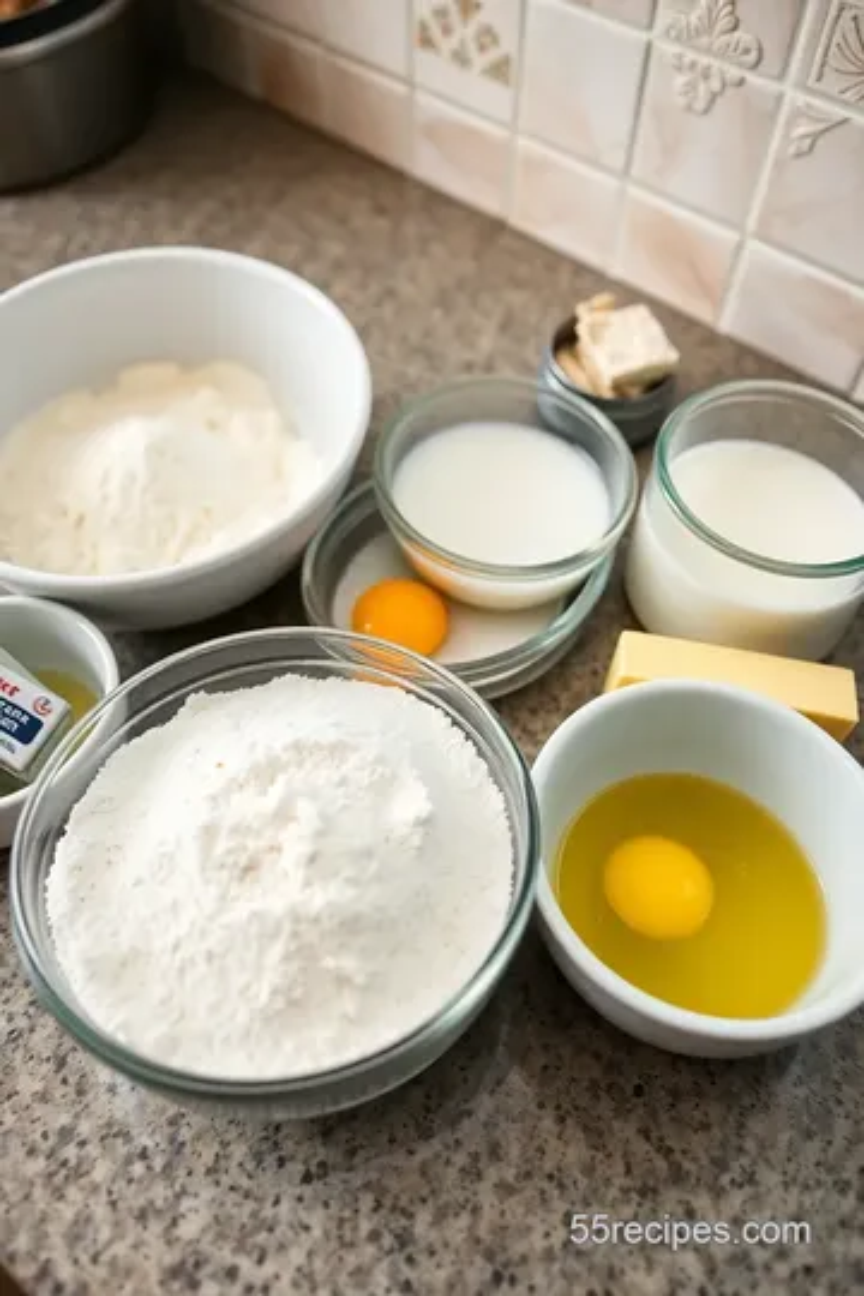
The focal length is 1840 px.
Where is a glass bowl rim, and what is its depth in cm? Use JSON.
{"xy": [303, 1078], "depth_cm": 62.7}
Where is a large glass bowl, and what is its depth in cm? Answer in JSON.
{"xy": [159, 711], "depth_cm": 74.2}
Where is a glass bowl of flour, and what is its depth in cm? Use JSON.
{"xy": [279, 870], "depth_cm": 65.9}
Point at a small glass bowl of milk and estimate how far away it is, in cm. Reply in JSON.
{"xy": [505, 490], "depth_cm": 85.9}
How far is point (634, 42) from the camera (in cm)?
85.9
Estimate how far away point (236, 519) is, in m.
0.828
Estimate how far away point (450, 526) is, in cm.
84.3
